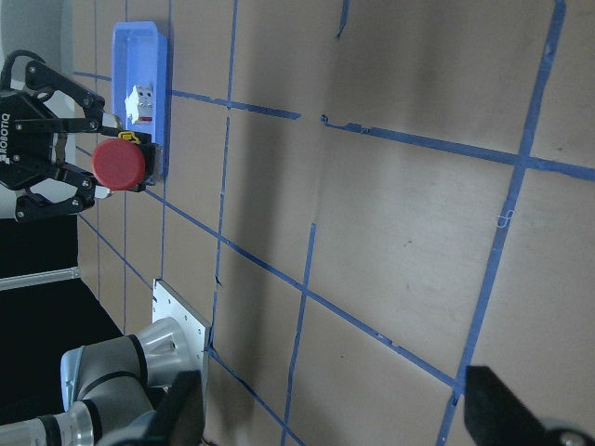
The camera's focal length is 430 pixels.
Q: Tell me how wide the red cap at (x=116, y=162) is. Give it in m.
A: roughly 0.043 m
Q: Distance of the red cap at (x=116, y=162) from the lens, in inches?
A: roughly 14.2 in
